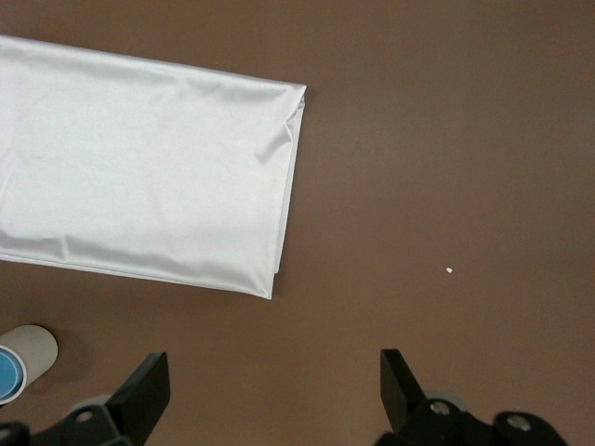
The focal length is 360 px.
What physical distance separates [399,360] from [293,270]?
0.476 metres

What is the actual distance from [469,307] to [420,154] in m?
0.278

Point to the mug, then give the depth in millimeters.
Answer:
(35, 345), 567 millimeters

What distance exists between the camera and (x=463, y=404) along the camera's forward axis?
0.643m

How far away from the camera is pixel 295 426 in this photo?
641 millimetres

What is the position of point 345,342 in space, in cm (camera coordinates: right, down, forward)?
(8.0, 20.5, 62.5)

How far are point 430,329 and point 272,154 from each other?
0.405 meters

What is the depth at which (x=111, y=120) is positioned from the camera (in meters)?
0.571

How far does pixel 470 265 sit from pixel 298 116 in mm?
384

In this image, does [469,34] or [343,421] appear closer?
[469,34]

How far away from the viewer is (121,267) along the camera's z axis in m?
0.590

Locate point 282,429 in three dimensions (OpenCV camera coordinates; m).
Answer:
(-0.031, 0.369, 0.641)

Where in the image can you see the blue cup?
(8, 374)

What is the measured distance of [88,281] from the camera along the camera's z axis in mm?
603

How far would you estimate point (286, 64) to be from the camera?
0.570m

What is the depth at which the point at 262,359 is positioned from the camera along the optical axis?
2.052 ft

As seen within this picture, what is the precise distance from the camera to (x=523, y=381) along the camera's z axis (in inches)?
25.21

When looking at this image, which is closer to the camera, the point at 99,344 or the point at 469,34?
the point at 469,34
